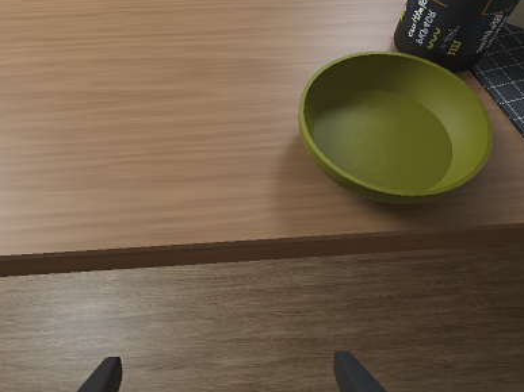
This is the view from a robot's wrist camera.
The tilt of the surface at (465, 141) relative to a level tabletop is 56°.
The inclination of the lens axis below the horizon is 58°.
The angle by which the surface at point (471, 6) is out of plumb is 0°.
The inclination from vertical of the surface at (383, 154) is 90°.
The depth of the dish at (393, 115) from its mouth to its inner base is 2.1 centimeters.
